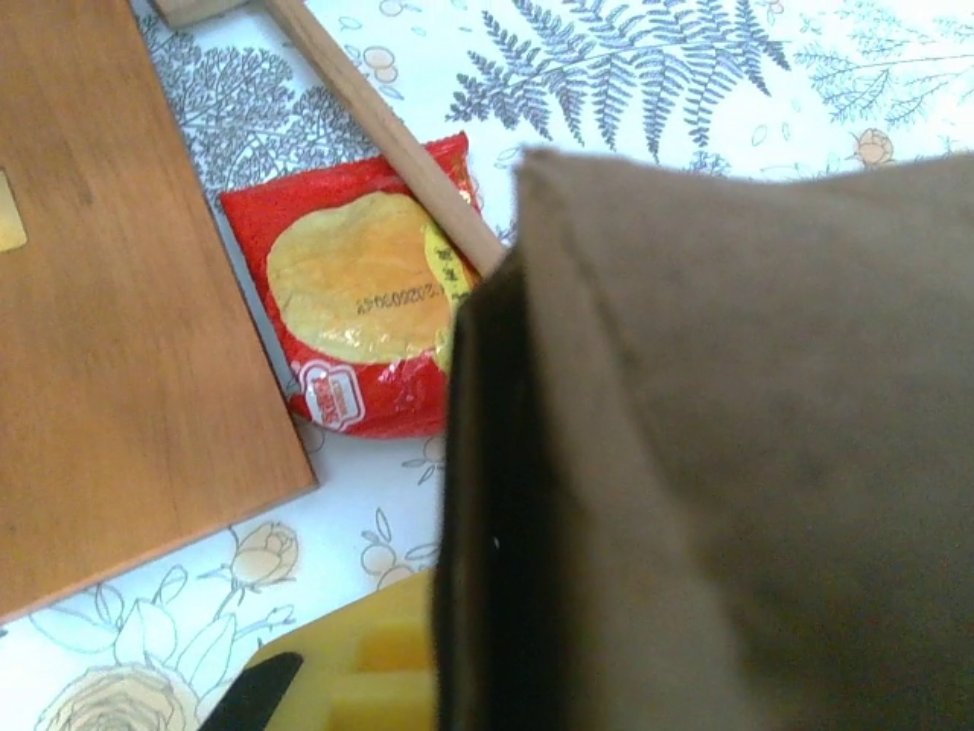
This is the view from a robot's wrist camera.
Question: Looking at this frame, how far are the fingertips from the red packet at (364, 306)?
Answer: It's 9.8 cm.

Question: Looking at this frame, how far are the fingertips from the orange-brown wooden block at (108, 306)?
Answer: It's 13.7 cm.

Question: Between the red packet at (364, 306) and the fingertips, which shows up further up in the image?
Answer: The red packet at (364, 306) is further up in the image.

